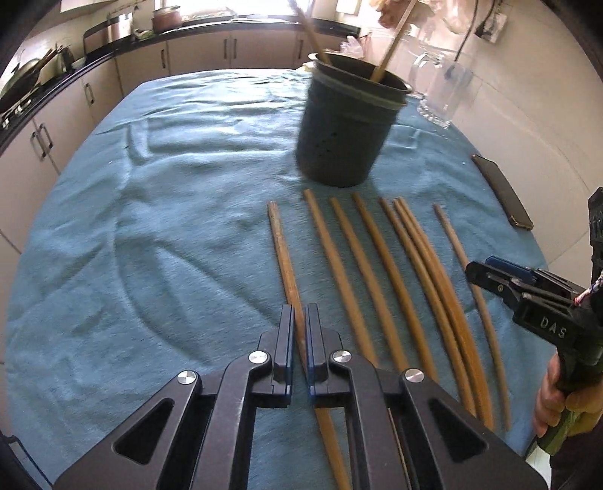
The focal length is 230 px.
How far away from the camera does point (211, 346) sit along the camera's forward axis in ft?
0.39

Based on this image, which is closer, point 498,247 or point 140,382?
point 140,382

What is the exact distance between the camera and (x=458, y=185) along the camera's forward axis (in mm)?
248

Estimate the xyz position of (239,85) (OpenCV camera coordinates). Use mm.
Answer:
(-100, -275, 304)

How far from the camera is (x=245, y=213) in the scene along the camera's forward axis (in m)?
0.17

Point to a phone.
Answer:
(503, 192)

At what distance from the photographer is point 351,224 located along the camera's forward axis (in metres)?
0.18

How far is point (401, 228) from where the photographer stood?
181mm

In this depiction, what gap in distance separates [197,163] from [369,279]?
17.8 cm

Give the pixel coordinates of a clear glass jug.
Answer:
[441,94]

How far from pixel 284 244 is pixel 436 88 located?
456mm

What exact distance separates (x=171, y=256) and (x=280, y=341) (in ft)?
0.33

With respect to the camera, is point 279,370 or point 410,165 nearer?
point 279,370

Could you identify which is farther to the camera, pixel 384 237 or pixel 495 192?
pixel 495 192

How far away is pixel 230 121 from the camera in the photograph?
0.771ft

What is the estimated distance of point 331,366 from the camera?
0.07 metres

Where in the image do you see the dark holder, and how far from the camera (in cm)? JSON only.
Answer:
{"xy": [347, 132], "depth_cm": 15.0}

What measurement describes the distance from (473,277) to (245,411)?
0.632ft

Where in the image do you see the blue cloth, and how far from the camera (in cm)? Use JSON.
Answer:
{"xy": [151, 226], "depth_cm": 14.9}

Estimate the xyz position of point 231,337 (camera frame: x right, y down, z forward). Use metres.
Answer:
(-0.039, 0.049, 0.122)

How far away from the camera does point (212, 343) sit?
4.65 inches
